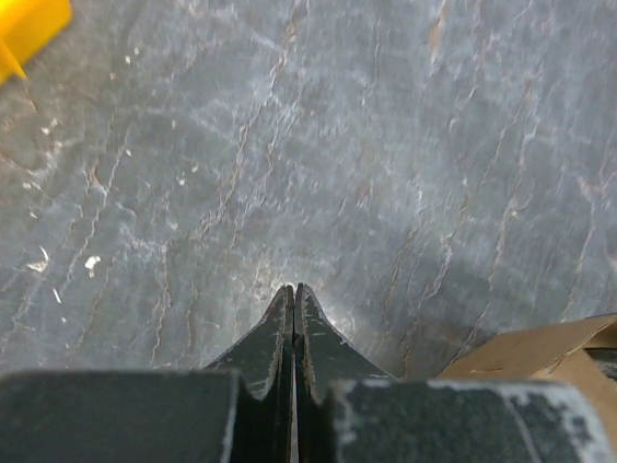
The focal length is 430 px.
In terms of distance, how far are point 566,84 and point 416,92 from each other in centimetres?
14.0

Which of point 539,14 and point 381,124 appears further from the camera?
point 539,14

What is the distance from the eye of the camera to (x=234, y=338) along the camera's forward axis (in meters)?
0.237

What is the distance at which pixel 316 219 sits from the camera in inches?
10.34

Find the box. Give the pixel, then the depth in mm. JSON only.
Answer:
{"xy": [555, 358], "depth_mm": 201}

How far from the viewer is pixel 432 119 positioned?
301 mm

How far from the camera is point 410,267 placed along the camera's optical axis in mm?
277

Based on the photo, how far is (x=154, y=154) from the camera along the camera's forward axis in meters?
0.239

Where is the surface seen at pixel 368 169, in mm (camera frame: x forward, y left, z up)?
(279, -38, 40)

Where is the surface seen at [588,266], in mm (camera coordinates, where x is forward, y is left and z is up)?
(322, -209, -26)

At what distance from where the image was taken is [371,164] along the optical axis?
0.280 metres

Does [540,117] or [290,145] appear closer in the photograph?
[290,145]

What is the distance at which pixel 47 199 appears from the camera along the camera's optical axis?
0.719ft

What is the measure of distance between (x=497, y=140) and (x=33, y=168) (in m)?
0.299

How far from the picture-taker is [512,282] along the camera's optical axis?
29.9 centimetres

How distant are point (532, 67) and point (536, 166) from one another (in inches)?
3.21

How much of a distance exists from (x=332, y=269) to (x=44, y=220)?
0.159 meters

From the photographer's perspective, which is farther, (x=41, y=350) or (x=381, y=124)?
(x=381, y=124)
